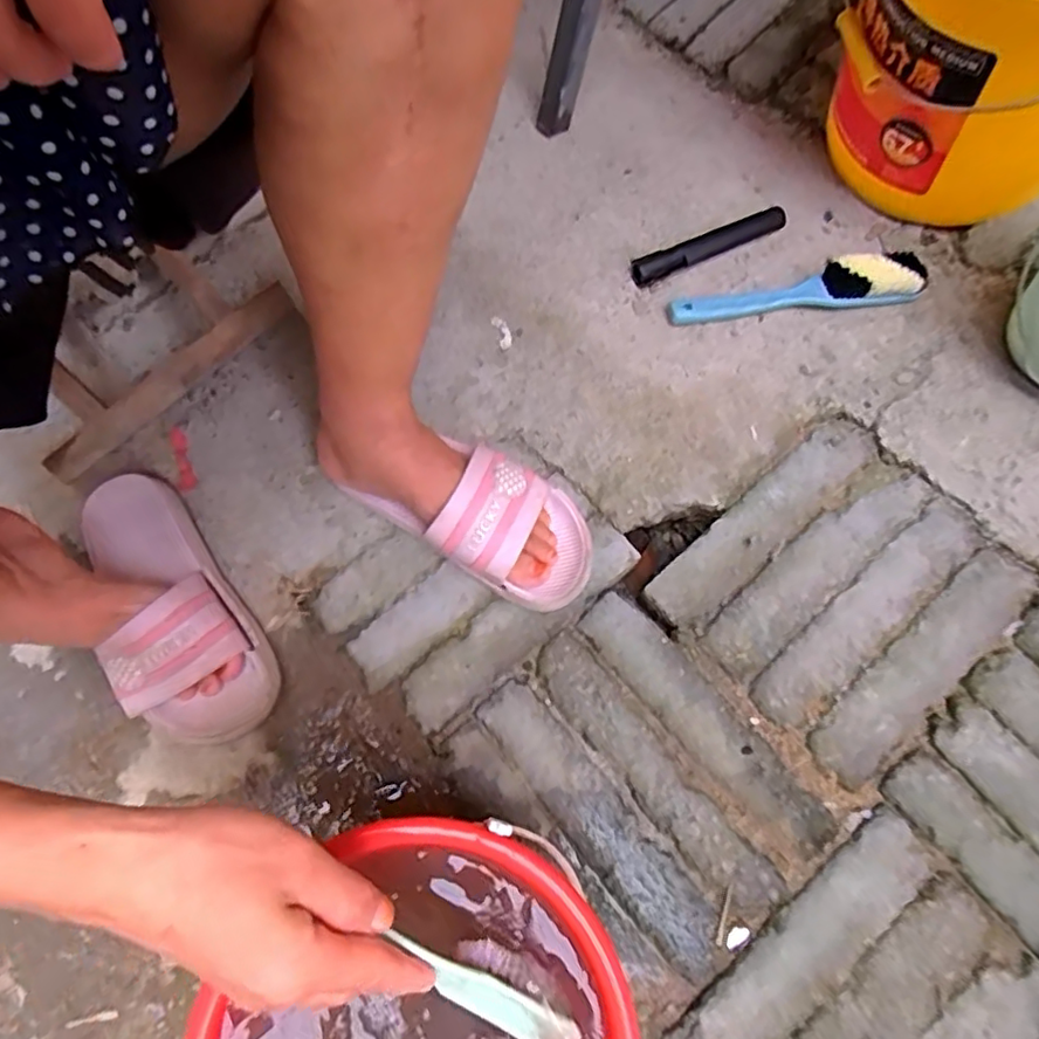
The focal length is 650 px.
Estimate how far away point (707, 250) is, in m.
0.604
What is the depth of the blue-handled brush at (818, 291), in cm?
58.7
